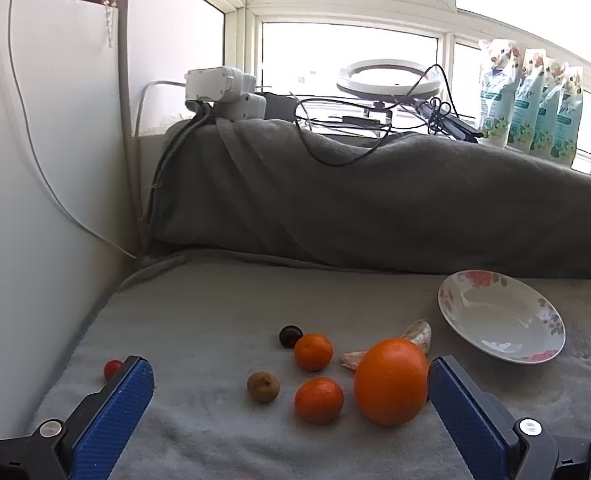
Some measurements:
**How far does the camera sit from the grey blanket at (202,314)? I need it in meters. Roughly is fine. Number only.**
0.36

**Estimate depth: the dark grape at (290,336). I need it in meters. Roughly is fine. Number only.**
0.32

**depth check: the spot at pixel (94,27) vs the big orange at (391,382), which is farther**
spot at pixel (94,27)

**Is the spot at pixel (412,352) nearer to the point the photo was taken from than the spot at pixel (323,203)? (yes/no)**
Yes.

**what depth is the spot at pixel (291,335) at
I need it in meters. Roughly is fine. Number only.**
0.32

